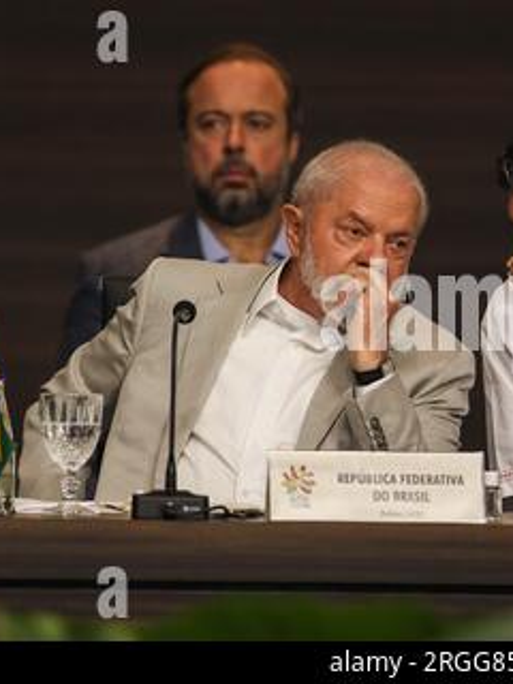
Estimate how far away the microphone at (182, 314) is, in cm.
532.0
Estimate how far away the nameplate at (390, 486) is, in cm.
514.1
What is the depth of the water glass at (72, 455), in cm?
551.6
